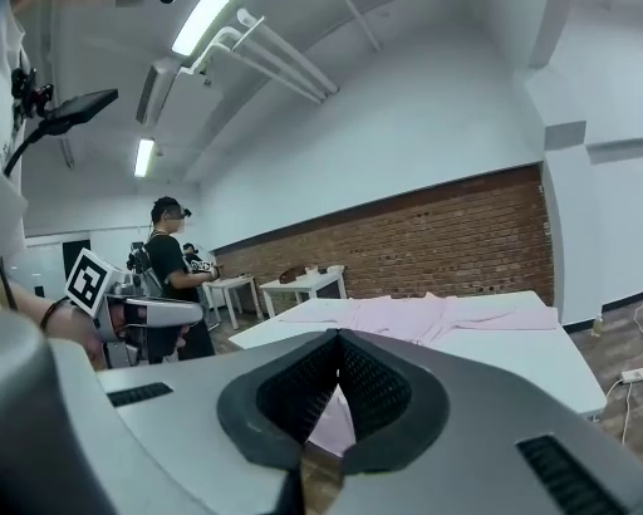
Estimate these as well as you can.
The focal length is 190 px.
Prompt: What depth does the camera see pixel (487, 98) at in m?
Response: Around 0.89 m

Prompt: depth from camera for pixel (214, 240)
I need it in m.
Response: Around 3.80 m

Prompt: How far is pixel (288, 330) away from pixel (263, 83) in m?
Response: Around 2.50 m

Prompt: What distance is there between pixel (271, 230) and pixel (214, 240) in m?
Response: Around 1.99 m

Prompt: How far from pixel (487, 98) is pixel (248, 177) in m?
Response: Around 3.13 m

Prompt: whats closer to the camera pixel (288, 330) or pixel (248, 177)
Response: Pixel (288, 330)

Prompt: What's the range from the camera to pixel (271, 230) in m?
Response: Around 2.62 m

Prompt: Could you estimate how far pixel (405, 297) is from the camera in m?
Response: Around 1.80 m

